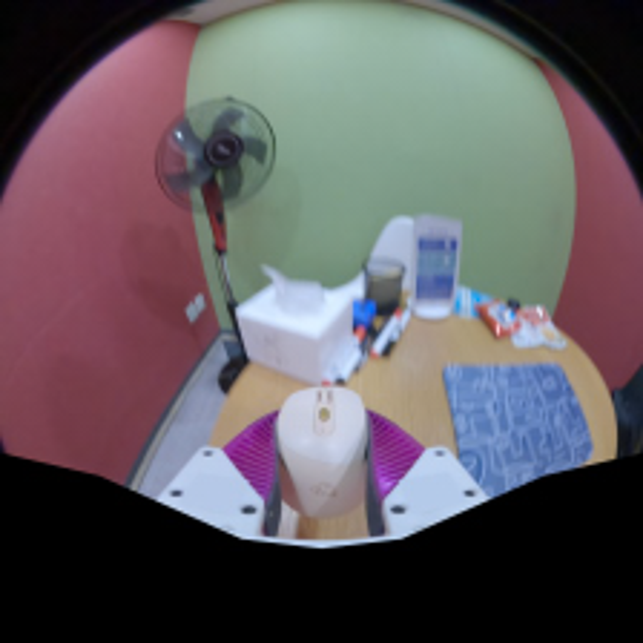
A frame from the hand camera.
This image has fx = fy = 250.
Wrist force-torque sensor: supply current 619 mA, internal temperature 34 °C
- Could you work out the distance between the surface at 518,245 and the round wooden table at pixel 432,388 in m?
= 1.312
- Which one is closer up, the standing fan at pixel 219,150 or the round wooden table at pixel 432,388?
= round wooden table
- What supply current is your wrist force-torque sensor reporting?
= It is reporting a supply current of 619 mA.
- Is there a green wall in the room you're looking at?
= Yes, the wall at the back is green.
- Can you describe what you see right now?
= My gripper is at a pale computer mouse by a round wooden table holding a tissue box, markers, snack packets and a patterned blue cloth or mat, with a standing fan in a room with red and green walls.
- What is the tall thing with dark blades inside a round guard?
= A standing fan.
